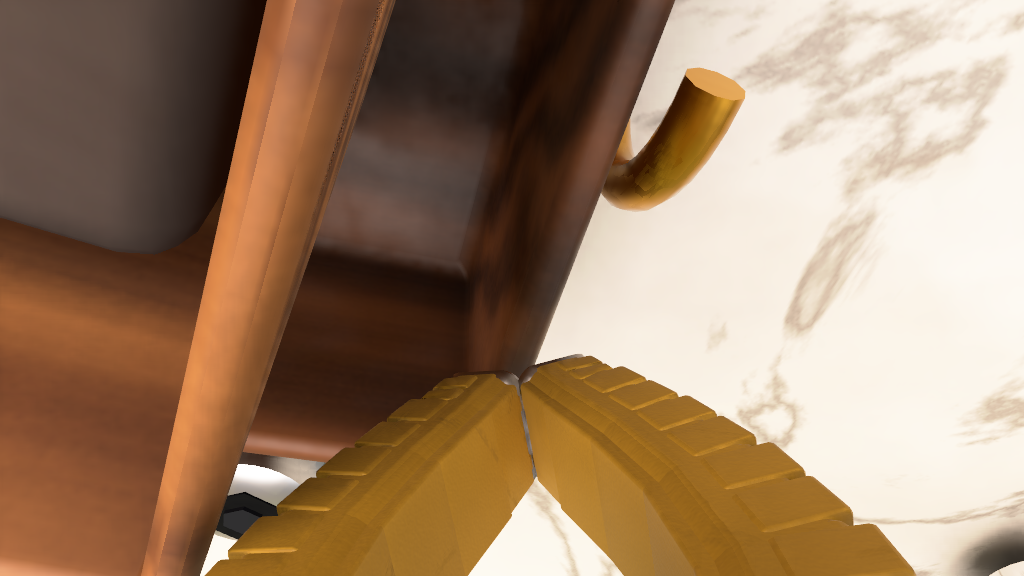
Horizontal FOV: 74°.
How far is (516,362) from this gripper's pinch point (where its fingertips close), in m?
0.02

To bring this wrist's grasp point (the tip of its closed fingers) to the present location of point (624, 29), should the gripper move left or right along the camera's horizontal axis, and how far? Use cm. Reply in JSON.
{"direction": "right", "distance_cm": 1.8}

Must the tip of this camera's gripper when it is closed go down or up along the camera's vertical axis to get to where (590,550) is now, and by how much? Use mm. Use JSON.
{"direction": "down", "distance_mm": 138}

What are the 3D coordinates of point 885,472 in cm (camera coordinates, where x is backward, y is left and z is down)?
(-40.3, -22.2, 10.9)

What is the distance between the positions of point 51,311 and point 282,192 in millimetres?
99

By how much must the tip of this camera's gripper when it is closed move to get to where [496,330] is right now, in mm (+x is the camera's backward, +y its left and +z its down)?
(-37, 8, -20)

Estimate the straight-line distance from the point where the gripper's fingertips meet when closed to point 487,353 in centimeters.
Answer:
4.8

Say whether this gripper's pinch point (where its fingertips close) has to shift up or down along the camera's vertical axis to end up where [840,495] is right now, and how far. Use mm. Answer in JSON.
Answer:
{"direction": "down", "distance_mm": 95}

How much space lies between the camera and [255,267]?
66 millimetres

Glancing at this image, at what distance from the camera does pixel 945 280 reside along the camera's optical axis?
0.32 meters

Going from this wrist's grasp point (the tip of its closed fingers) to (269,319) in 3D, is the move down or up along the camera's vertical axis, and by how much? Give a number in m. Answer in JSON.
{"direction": "up", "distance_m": 0.029}

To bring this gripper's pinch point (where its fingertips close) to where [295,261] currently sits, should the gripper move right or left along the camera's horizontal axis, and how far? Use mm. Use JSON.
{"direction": "left", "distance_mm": 26}

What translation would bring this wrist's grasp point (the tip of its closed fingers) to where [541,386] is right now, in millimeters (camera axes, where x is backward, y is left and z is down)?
(16, -3, -11)

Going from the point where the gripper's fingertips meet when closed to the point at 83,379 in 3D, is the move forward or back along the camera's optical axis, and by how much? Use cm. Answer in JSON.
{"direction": "back", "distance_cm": 4.1}

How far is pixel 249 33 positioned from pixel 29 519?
0.08 metres

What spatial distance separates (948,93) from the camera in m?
0.26

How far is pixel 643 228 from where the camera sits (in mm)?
292

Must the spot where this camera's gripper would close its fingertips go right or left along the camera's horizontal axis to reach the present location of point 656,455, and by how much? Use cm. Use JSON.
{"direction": "right", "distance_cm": 1.9}

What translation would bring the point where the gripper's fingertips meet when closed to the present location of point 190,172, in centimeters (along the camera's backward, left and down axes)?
(4.5, 6.1, -5.3)
